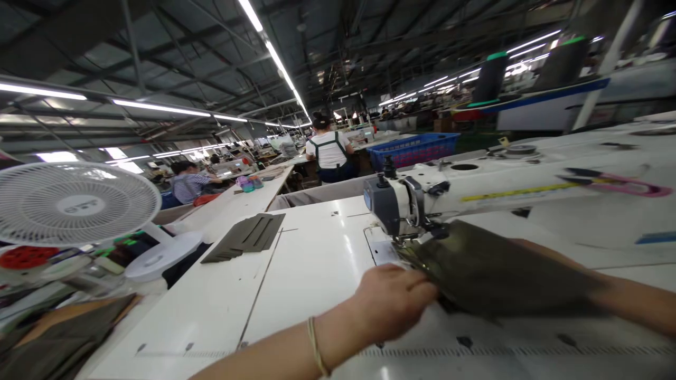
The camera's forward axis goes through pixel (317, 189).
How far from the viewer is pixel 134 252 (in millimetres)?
678

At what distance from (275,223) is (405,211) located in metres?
0.464

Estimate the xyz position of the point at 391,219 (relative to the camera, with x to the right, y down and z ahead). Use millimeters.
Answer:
(116, 62, 259)

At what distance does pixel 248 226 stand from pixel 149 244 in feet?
1.577

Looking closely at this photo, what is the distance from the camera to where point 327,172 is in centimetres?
163.7

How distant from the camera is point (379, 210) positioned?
0.828ft

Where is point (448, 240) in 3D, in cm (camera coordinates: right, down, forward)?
(24.1, 12.2, 30.1)

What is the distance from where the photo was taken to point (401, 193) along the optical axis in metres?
0.233

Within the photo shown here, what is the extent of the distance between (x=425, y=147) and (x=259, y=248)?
1.585m

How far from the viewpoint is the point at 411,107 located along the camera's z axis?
20.015ft

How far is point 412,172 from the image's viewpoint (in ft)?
0.846

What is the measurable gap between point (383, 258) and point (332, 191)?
670mm

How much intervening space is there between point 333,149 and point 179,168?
186.5 centimetres

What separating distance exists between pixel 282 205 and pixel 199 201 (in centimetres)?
85.5

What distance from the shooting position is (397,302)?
17.4 centimetres

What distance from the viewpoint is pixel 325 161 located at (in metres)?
1.532

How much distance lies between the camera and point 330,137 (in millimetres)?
1465

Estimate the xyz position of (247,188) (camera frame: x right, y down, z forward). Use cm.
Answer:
(-53.7, -1.4, 126.5)
